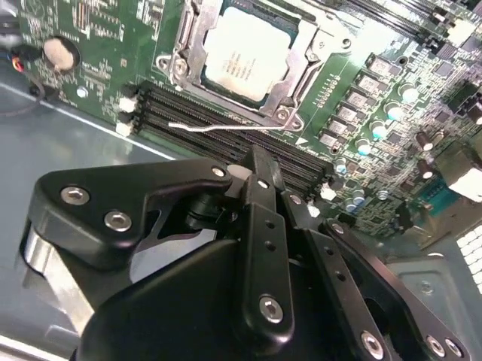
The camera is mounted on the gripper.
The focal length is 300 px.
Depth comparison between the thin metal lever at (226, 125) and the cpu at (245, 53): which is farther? thin metal lever
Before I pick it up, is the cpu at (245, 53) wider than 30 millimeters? Yes
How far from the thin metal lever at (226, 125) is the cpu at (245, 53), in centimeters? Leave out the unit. 5.3
